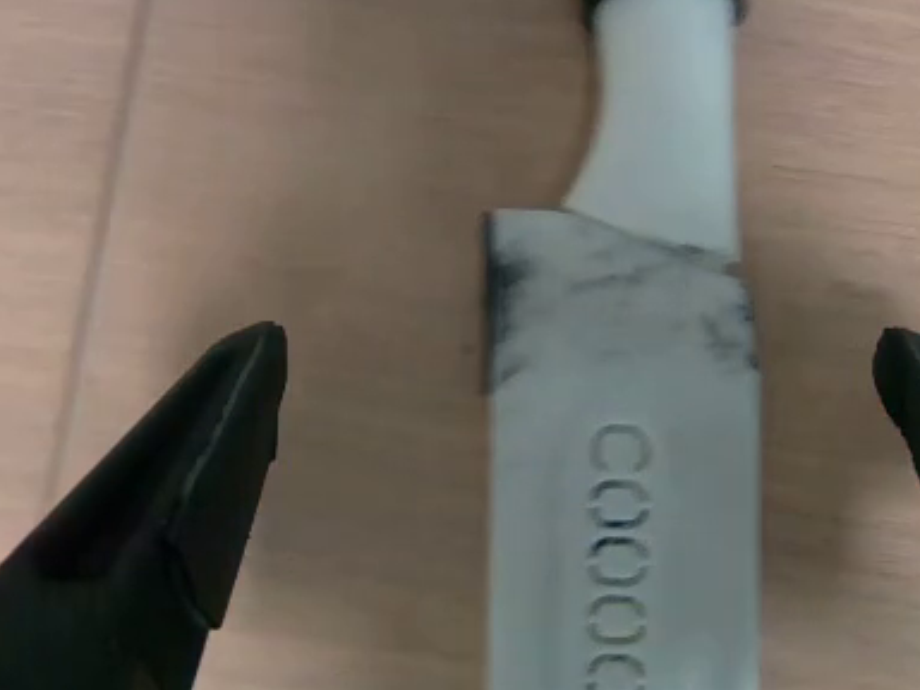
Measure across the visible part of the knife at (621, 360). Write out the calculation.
Physical size ≈ 4.3 cm
Opposite edges: (487, 361), (756, 360)
Size in pixels = √((756 - 487)² + (361 - 360)²) = 269 px
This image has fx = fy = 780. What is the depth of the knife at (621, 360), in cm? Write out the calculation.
Depth = focal length · physical size / size in pixels = 780 · 4.3 / 269 = 12.5 cm
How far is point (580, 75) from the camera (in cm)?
14.4
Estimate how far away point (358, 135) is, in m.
0.142
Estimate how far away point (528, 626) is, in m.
0.118
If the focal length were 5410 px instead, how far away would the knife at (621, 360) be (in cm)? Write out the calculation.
Depth = focal length · physical size / size in pixels = 5410 · 4.3 / 269 = 86.5 cm
